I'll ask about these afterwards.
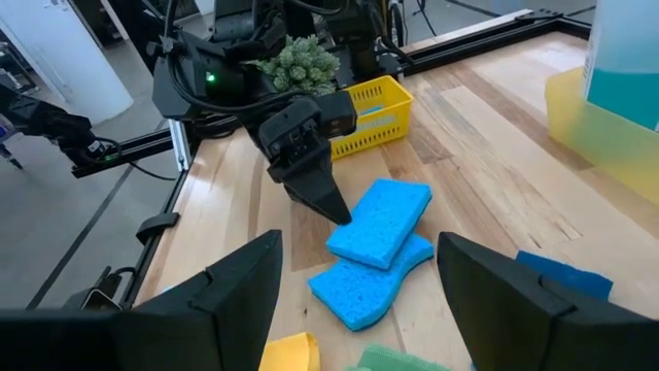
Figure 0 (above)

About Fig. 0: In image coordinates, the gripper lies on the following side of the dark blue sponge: left.
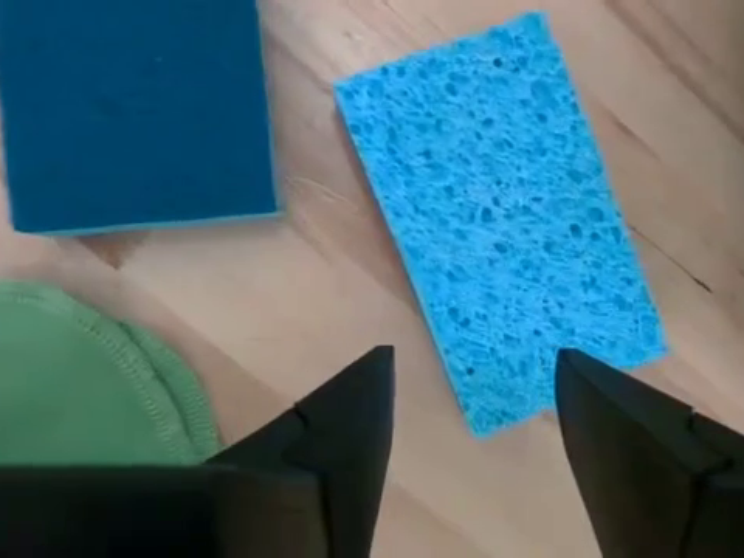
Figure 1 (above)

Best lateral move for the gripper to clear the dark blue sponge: right.
